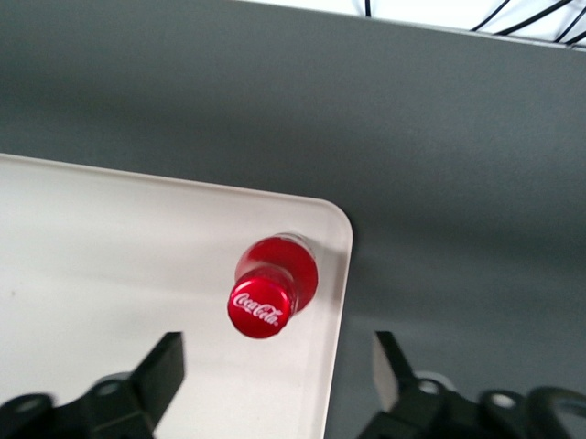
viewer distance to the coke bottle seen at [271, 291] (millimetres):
175
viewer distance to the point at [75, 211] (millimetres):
329
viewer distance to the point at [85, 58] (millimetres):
329
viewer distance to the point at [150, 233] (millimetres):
329
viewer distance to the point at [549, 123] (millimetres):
328
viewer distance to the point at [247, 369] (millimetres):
329
